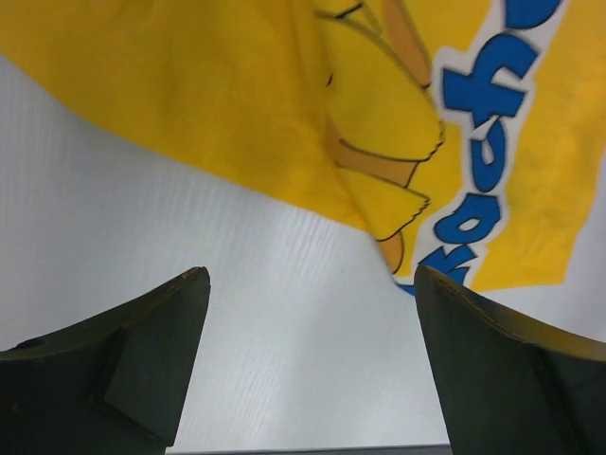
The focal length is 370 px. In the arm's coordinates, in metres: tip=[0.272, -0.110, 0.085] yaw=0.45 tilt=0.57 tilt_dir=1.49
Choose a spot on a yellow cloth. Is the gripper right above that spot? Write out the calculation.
Yellow cloth: pixel (323, 104)
Going straight down, the gripper lands at: (271, 215)
Error right in the image ≈ 0.026 m
Error up in the image ≈ 0.062 m
Image right, in the arm's axes = (cos(yaw), sin(yaw)) = (cos(0.45), sin(0.45)) = (0.900, 0.435)
Image up, in the arm's axes = (-sin(yaw), cos(yaw)) = (-0.435, 0.900)
Move = error right × image right + error up × image up = 0.026 × (0.900, 0.435) + 0.062 × (-0.435, 0.900) = (-0.004, 0.067) m
New position = tip + move = (0.272, -0.110) + (-0.004, 0.067) = (0.268, -0.043) m
Distance to move = √((-0.004)² + 0.067²) = 0.067 m
Lined up (within 0.02 m)? 0.067 ≥ 0.02, so no
